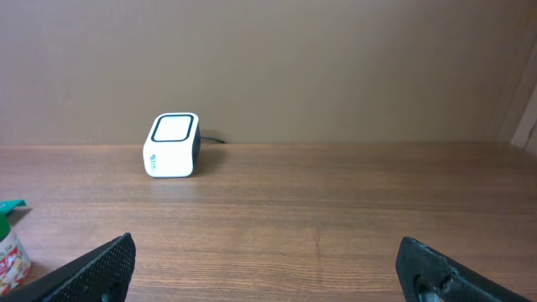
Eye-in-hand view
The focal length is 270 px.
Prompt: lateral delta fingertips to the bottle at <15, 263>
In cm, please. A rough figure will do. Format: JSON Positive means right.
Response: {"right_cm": -26}

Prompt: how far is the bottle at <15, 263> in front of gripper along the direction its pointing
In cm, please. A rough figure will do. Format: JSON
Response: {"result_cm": 13}

